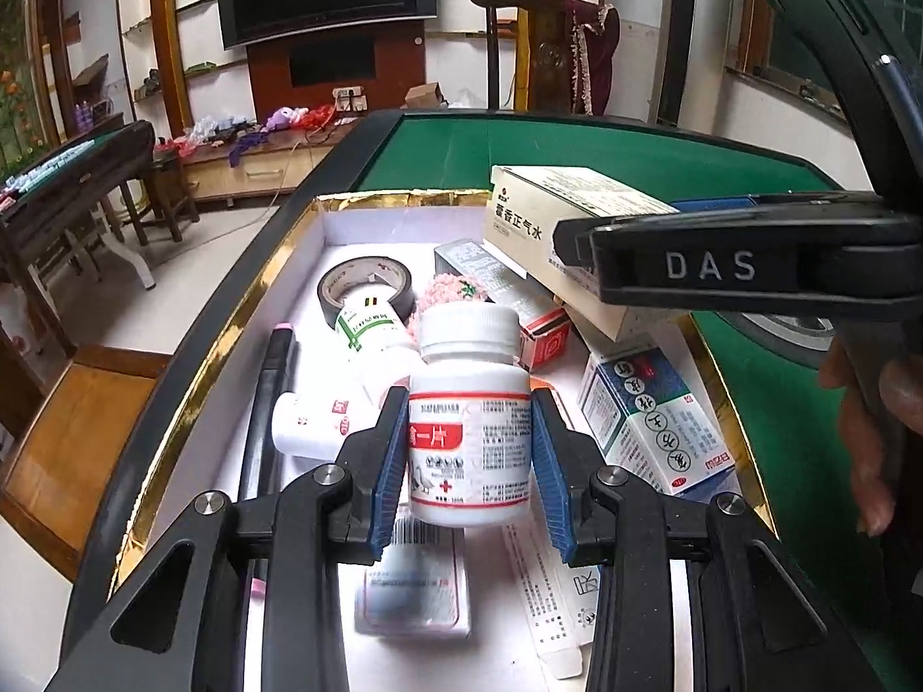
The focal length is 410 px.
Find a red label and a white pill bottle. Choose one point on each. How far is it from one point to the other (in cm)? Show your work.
Red label: at (426, 437), depth ≈ 9.9 cm
White pill bottle: at (470, 395), depth ≈ 9.8 cm
Difference across the image ≈ 1.6 cm
Depth difference = 9.9 − 9.8 = 0.1 cm
Total distance = √(difference across the image² + depth difference²) = √(1.6² + 0.1²) = 1.6 cm
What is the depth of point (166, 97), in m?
1.812
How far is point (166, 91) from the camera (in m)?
1.788
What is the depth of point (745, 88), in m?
1.473
